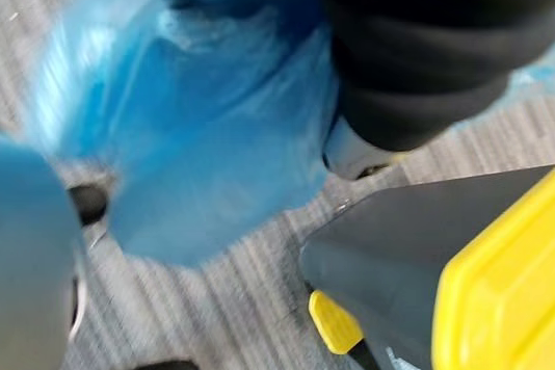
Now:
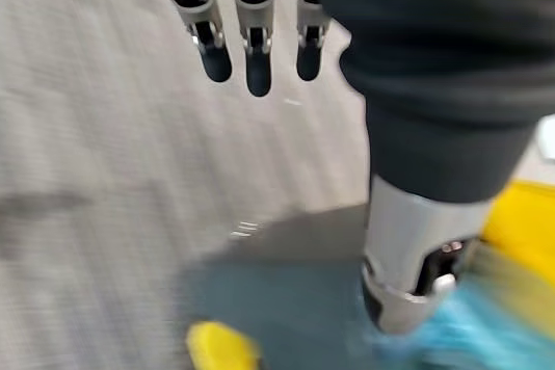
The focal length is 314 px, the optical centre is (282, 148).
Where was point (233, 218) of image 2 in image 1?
[332, 195]
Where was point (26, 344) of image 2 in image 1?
[183, 307]
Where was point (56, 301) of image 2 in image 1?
[198, 275]
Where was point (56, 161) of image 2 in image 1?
hidden
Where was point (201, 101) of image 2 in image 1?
hidden
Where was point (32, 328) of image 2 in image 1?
[185, 295]
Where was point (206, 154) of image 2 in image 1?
hidden
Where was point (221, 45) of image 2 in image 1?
moved
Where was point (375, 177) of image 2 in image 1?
on the gripper
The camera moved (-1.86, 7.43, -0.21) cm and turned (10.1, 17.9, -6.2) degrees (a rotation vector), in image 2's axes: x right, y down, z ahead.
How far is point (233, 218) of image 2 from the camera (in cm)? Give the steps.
In image 1: (332, 195)
Lens distortion: small
Corrected for the turn = (332, 195) rotated by (-10.1, -17.9, 6.2) degrees = (224, 254)
Disparity in y = 254 - 218 = 36 px
Pixels from centre = 254 - 148 = 106 px
Depth = (focal length * move down - pixels from centre * move ahead) / disparity = (314 * 7.43 - 106 * (-0.21)) / 36 = (2333.02 - (-22.26)) / 36 = 2355.28 / 36 = 65.4 cm
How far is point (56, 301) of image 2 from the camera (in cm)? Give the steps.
In image 1: (198, 275)
Lens distortion: small
Corrected for the turn = (198, 275) rotated by (-10.1, -17.9, 6.2) degrees = (41, 355)
Disparity in y = 355 - 301 = 54 px
Pixels from centre = 355 - 148 = 207 px
Depth = (focal length * move down - pixels from centre * move ahead) / disparity = (314 * 7.43 - 207 * (-0.21)) / 54 = (2333.02 - (-43.47)) / 54 = 2376.49 / 54 = 44.0 cm
